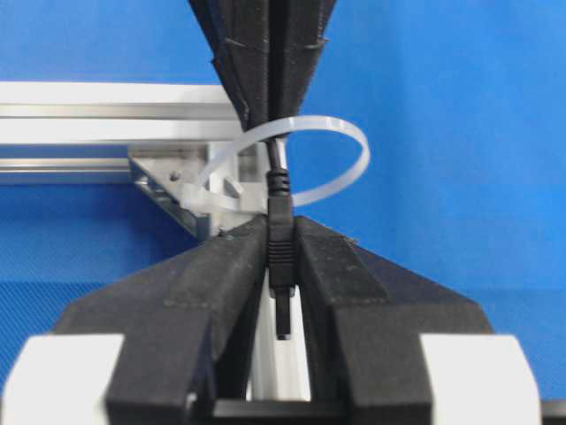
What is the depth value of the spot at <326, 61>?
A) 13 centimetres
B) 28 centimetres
B
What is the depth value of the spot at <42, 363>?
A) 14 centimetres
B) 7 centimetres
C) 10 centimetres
B
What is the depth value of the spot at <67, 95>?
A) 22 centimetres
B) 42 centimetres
A
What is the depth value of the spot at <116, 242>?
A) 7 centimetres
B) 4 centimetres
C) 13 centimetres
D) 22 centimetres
D
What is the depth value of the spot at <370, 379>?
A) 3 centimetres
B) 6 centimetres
B
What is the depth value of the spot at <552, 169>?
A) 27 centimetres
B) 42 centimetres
A
